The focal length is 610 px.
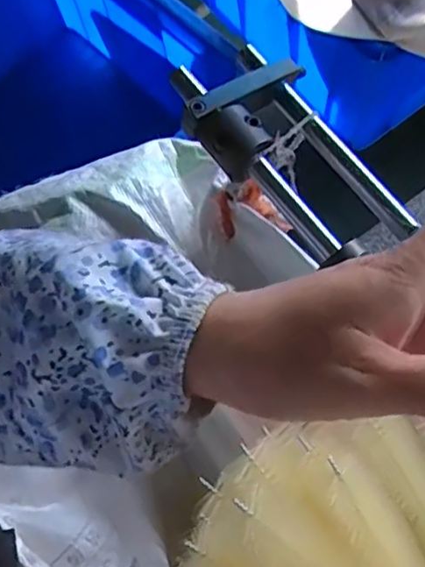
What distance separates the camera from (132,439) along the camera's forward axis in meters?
0.217

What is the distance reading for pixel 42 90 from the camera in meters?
1.030

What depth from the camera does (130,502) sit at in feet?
1.568

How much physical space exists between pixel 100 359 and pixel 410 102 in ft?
2.665

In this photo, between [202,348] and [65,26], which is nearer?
[202,348]

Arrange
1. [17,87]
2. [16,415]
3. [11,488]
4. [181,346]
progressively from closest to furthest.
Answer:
[181,346] → [16,415] → [11,488] → [17,87]

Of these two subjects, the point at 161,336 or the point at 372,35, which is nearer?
the point at 161,336

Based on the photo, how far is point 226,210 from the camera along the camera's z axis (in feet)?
1.574

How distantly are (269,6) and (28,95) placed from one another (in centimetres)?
41.5

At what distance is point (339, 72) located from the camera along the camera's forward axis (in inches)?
32.66

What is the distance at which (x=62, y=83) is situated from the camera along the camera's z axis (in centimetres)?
105.1

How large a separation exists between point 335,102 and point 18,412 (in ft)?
2.463

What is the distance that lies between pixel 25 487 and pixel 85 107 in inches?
30.42

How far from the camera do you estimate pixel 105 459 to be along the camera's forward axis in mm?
232

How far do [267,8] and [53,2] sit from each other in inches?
13.85

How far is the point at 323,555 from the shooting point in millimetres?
272

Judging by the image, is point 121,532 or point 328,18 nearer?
point 121,532

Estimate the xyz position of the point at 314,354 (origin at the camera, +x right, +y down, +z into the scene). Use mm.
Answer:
(31, 22, 186)

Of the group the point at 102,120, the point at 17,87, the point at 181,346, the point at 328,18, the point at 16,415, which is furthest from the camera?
the point at 102,120

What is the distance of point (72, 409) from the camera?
0.734 feet

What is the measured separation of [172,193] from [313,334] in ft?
1.185

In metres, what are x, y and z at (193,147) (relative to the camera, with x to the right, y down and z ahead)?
(-0.018, -0.125, 0.563)

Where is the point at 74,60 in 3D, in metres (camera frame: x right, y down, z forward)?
(-0.234, -0.379, 1.045)
